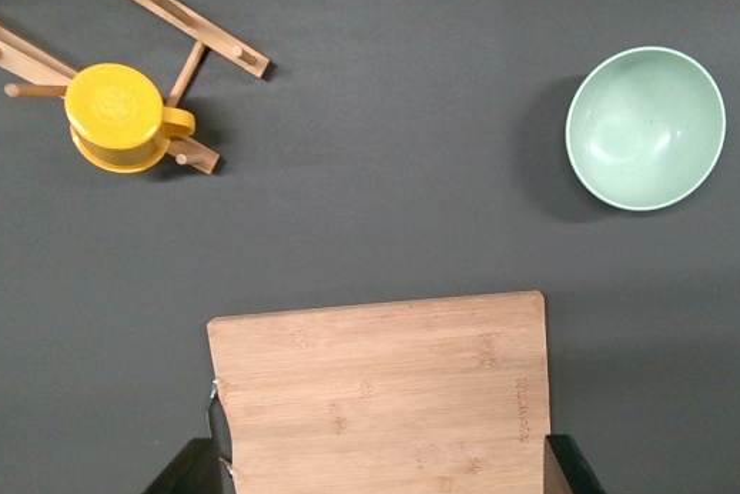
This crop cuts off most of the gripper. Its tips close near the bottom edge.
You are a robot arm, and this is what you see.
- how much do we shift the wrist sideways to center the fingers on the yellow cup
I need it in inches.
- left 8.5 inches
- how far sideways is the mint-green bowl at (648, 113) from the tool tip
I need it in inches.
- right 8.5 inches
- Would the hand remain short of the wooden cutting board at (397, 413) following a 9 inches forward move along its axis?
- yes
- How far is the mint-green bowl displaced vertically from the end effector's aim, in the end effector frame (inches)?
- up 6.6 inches
- wrist view, how much up or down to line the jaws with the yellow cup (inches)?
- up 5.7 inches
